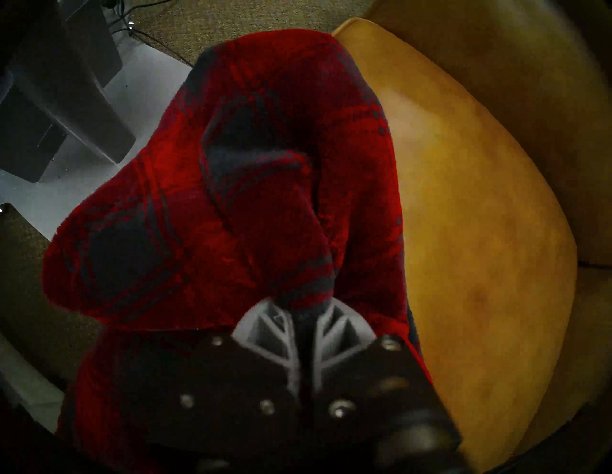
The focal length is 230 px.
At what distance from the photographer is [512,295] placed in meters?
0.18

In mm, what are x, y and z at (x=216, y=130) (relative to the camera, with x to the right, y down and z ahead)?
(-45, -54, 118)

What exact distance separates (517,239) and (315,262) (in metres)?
0.22

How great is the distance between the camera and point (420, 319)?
15.0cm

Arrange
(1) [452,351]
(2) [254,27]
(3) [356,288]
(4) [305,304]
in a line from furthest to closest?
(2) [254,27] > (1) [452,351] > (3) [356,288] > (4) [305,304]

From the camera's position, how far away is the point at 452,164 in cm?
17.8

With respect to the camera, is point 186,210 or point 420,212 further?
point 420,212

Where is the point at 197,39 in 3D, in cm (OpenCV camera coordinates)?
(-33.6, -62.0, 63.7)

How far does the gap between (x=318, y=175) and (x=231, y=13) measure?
0.96 m

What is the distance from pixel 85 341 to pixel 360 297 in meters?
0.78

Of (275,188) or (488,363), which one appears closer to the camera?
(275,188)

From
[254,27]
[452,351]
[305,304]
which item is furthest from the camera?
[254,27]

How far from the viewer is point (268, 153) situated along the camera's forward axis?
0.11 metres

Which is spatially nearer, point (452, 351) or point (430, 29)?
point (452, 351)

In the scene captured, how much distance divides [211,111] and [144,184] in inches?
2.17

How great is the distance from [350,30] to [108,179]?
570 millimetres

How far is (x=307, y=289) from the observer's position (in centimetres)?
9.2

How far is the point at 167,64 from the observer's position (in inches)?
21.52

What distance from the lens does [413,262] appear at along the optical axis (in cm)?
15.6

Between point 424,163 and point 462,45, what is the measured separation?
0.16 metres

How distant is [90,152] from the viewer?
0.46 metres

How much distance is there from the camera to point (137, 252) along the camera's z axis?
0.11m

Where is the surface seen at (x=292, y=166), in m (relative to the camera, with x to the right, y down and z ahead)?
(-0.005, -0.031, 0.108)
